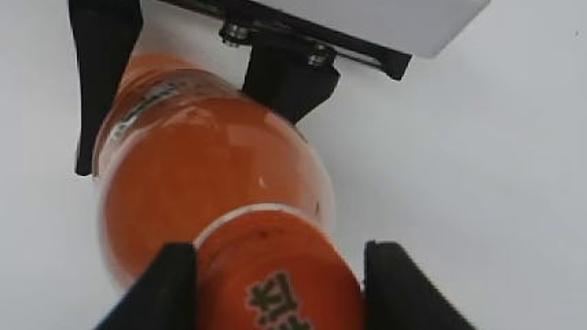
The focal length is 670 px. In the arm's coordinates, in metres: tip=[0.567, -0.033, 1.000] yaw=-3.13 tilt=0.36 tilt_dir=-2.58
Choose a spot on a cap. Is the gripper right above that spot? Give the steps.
Cap: pixel (279, 323)
Going straight down, the gripper lands at: (282, 298)
Error right in the picture ≈ -0.003 m
Error up in the picture ≈ 0.000 m
Picture right, in the arm's axes = (cos(yaw), sin(yaw)) = (cos(-3.13), sin(-3.13)) = (-1.000, -0.012)
Picture up, in the arm's axes = (-sin(yaw), cos(yaw)) = (0.012, -1.000)
Move = error right · picture right + error up · picture up = -0.003 · (-1.000, -0.012) + 0.000 · (0.012, -1.000) = (0.003, 0.000) m
Goal = tip + move = (0.567, -0.033) + (0.003, 0.000) = (0.570, -0.033) m
Distance to move = √(0.003² + 0.000²) = 0.003 m
Lined up (within 0.02 m)? 0.003 < 0.02, so yes
